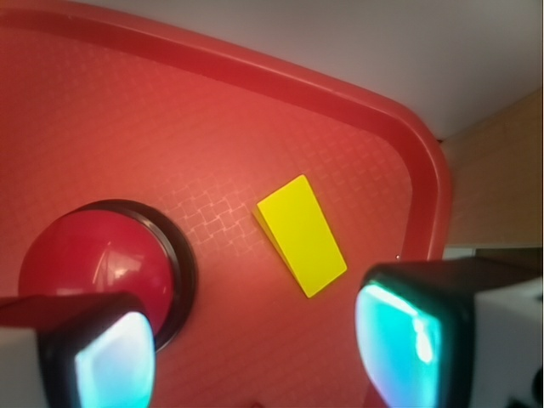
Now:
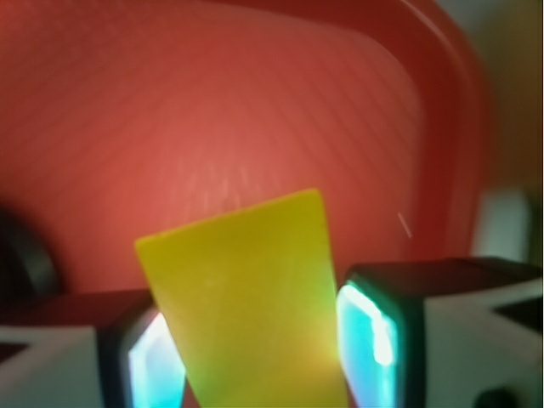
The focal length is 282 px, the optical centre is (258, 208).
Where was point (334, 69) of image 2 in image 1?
[364, 160]
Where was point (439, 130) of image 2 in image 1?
[424, 207]
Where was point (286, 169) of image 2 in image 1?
[330, 219]
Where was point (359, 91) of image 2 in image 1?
[378, 176]
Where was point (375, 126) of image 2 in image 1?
[385, 199]
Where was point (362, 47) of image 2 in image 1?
[383, 148]
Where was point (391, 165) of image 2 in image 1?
[393, 224]
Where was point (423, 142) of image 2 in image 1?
[414, 212]
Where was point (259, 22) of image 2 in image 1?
[322, 124]
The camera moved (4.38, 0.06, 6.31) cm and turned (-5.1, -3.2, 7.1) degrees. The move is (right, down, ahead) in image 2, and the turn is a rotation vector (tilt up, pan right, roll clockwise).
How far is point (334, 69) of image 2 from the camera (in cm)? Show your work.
In image 1: (364, 160)
Lens distortion: small
Corrected for the turn = (364, 160) rotated by (5.1, 3.2, -7.1) degrees = (376, 118)
Parallax in y = 118 - 69 = 49 px
Pixels from centre = 118 - 208 = -90 px
Depth = (focal length * move down - pixels from centre * move ahead) / parallax = (282 * 0.06 - (-90) * 6.31) / 49 = (16.92 - (-567.9)) / 49 = 584.82 / 49 = 11.9 cm
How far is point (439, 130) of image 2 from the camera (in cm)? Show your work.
In image 1: (424, 207)
Lens distortion: too large to triangulate
Depth by eye ≈ 10.7 cm
